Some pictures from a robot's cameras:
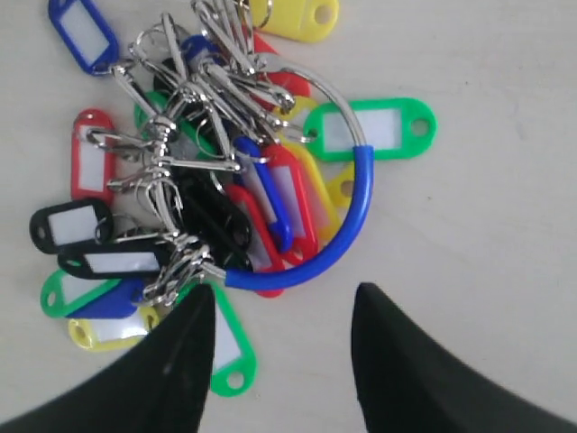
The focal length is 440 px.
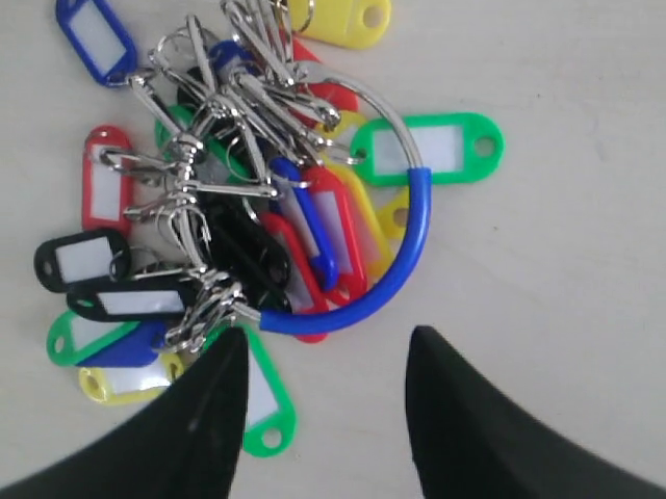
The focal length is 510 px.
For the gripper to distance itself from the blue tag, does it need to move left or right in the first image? Right
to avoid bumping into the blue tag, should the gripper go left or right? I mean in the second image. Right
